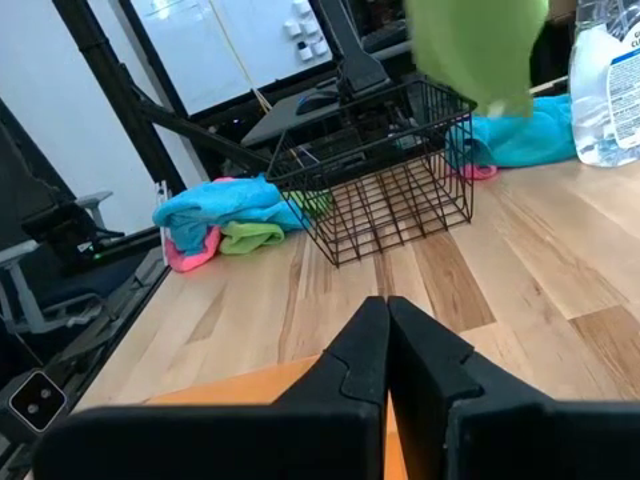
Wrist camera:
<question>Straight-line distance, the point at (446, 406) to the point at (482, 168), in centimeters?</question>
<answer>55.8 cm</answer>
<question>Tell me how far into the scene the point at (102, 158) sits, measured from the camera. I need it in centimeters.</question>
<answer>299.0 cm</answer>
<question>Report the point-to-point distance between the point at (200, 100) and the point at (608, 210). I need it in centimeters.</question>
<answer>366.8 cm</answer>
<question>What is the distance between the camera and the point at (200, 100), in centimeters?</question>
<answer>364.9 cm</answer>
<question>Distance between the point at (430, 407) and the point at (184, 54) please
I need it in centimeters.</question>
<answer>386.1 cm</answer>
